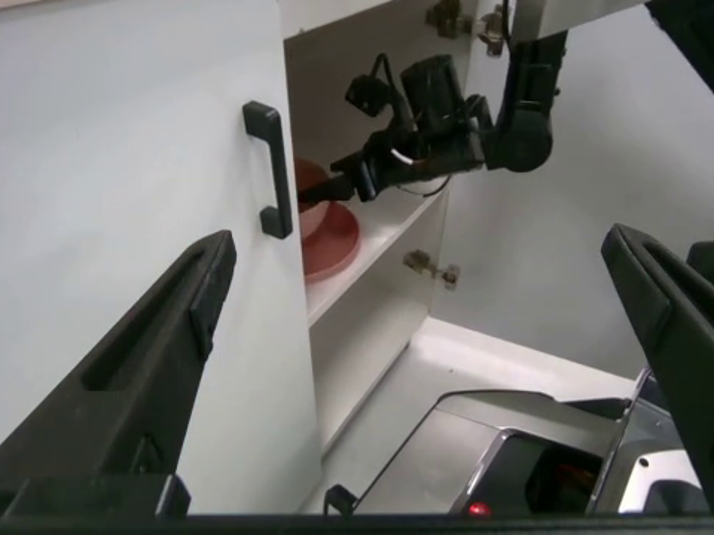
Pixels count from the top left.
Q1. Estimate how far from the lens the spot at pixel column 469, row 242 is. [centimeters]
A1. Somewhere near 81.8 cm.

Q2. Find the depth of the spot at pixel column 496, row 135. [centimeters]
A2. About 50.9 cm.

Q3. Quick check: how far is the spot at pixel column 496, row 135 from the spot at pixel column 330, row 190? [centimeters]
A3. Best guess: 20.0 cm.

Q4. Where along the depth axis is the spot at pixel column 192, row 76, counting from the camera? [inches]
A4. I'd estimate 10.1 in.

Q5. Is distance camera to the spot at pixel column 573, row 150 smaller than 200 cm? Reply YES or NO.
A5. YES

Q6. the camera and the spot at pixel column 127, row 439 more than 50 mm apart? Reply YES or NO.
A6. YES

